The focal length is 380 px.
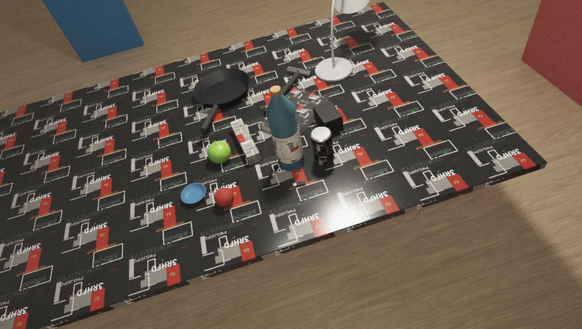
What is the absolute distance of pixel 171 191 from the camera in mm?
1301

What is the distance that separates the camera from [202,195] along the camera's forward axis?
1.264 meters

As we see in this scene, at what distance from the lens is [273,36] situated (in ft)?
6.101

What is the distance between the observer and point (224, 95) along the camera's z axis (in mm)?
1603

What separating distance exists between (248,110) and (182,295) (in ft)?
3.029

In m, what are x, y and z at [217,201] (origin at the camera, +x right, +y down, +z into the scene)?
(-0.227, 0.116, 1.189)

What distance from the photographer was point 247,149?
132.1cm

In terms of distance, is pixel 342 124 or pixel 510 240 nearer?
pixel 342 124

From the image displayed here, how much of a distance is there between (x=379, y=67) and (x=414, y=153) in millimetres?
490

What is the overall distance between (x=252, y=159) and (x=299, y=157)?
172mm

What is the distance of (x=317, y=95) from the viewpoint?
1.470 m

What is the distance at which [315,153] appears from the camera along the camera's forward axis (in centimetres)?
123.9

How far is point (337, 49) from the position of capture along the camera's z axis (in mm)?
1707

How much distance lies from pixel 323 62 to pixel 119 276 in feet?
3.667

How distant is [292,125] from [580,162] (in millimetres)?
1641

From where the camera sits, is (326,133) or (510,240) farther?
(510,240)

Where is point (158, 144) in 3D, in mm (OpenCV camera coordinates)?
(-510, -78, 1471)

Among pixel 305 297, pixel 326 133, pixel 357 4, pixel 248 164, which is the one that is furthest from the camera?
pixel 305 297

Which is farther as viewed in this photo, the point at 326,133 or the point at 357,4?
the point at 357,4

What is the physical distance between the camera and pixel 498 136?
4.066 ft

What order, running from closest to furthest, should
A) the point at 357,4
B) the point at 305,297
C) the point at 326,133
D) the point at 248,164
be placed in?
the point at 326,133 → the point at 248,164 → the point at 357,4 → the point at 305,297

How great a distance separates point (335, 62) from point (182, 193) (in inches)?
32.93

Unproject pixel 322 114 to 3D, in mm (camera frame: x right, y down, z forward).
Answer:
(111, -174, 1336)
